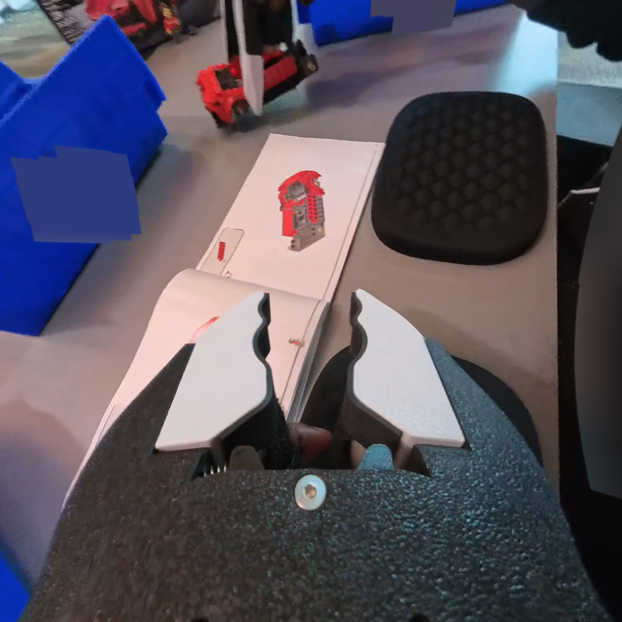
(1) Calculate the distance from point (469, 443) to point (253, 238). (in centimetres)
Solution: Around 22 centimetres
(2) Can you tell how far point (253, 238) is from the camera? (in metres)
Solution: Around 0.24 metres
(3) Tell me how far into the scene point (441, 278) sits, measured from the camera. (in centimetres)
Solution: Around 19 centimetres
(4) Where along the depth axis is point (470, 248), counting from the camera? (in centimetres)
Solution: Around 18 centimetres
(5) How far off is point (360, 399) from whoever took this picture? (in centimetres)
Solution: Around 7 centimetres
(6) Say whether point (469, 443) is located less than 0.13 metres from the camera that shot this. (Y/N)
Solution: Y
